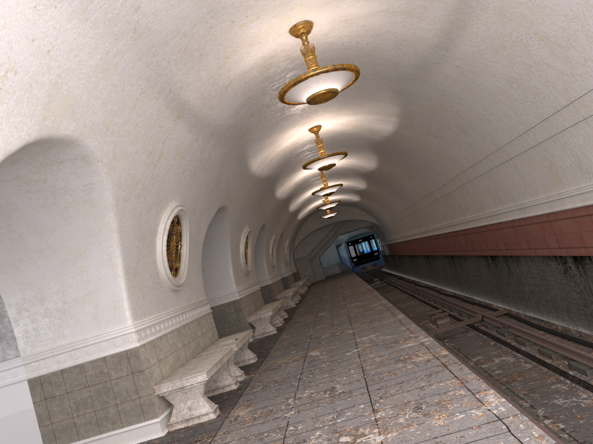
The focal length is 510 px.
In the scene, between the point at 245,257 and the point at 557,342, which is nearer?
the point at 557,342

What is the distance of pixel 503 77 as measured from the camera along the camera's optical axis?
6.59 meters

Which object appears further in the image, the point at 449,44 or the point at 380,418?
the point at 449,44

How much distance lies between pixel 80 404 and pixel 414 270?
65.1 feet

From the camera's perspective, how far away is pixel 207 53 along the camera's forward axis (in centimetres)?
550

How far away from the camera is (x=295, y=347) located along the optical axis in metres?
8.61

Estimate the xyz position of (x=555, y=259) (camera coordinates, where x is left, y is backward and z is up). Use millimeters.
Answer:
(-4172, -8286, -603)

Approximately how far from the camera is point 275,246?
67.5 feet

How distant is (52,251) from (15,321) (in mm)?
937

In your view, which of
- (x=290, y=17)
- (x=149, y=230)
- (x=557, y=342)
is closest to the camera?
(x=290, y=17)

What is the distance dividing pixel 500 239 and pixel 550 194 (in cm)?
297

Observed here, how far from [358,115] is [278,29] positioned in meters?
4.80

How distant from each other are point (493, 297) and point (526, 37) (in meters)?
8.19

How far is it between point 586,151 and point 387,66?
3.04 m

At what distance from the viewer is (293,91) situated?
19.2ft

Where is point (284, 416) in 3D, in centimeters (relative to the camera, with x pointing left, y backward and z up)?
(11, -478, -181)

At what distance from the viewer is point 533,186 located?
26.1 ft

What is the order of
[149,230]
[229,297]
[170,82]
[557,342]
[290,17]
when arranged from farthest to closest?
[229,297] > [557,342] > [149,230] > [290,17] > [170,82]

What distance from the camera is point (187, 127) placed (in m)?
6.47

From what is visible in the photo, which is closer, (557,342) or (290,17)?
(290,17)

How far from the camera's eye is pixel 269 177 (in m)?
12.8

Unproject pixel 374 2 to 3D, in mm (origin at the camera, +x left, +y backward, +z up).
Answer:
(-880, -5801, 2483)

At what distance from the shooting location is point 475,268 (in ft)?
43.3
